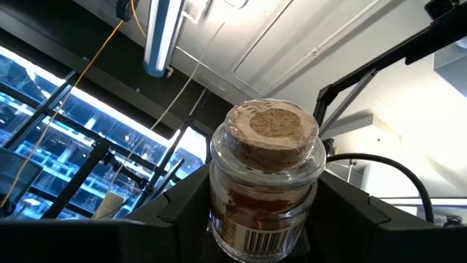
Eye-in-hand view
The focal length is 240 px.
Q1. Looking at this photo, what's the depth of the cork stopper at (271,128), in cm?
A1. 7.7 centimeters

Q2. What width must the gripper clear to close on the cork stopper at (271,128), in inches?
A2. 1.2 inches

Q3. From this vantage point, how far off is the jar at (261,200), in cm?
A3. 7.6 centimeters

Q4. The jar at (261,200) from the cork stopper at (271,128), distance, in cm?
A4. 2.4 centimeters

